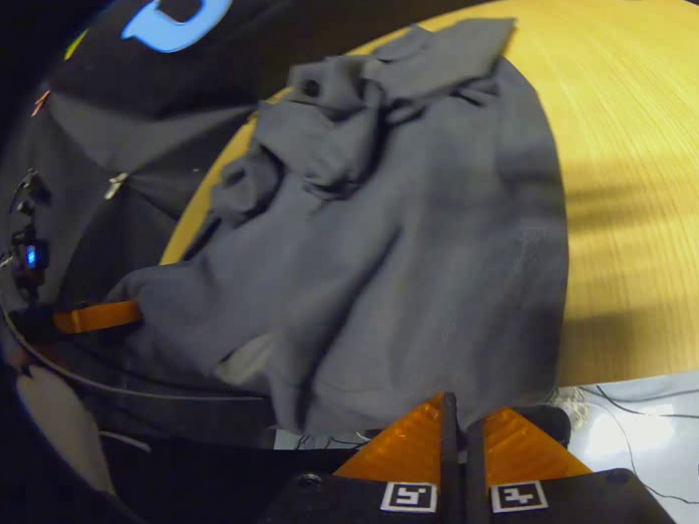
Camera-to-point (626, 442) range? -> 39.9cm
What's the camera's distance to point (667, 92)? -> 10.9cm
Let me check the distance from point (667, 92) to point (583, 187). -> 13.6cm
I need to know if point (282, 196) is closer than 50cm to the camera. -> Yes
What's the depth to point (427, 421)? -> 9.7cm
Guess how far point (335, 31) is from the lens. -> 55.7cm
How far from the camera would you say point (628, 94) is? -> 13.3cm
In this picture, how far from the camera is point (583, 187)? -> 12.9cm
